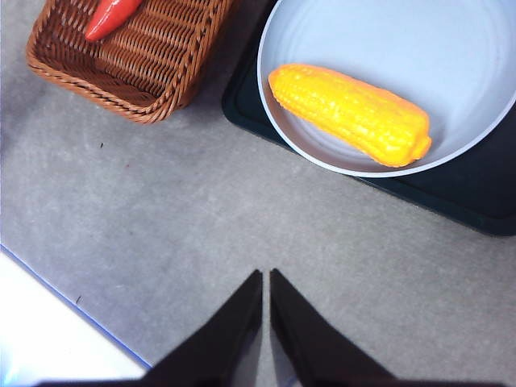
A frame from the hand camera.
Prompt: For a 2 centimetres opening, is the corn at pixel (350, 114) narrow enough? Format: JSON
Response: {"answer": false}

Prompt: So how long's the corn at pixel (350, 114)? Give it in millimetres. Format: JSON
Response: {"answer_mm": 135}

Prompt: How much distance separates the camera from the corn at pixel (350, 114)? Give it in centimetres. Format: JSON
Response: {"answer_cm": 26.2}

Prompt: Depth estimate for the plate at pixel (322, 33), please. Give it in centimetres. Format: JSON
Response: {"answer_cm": 32.4}

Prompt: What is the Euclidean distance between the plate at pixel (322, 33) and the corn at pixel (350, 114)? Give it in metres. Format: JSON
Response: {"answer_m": 0.105}

